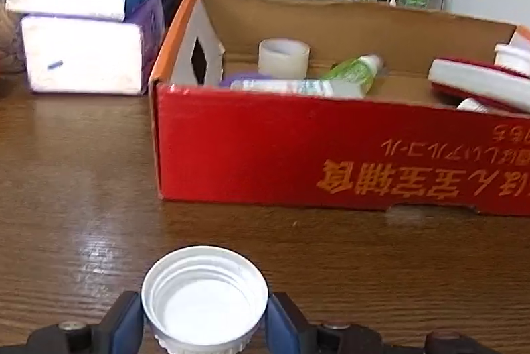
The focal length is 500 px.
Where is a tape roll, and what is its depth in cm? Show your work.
Position in the image: (282, 57)
Endpoints: (257, 57), (309, 59)
Size in the image = sqrt((309 - 257)**2 + (59 - 57)**2) = 52 px
Actual size ~ 4.5 cm
Distance from the camera = focal length * actual size / size in the image = 500 * 4.5 / 52 = 43.3 cm
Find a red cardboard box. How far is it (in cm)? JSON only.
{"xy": [396, 153], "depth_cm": 25.0}
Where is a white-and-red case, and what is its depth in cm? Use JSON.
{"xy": [523, 89], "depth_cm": 27.7}
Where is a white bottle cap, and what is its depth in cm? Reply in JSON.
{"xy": [205, 310], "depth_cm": 14.9}
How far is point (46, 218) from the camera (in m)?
0.266
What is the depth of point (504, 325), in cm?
20.2
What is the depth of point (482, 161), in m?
0.249
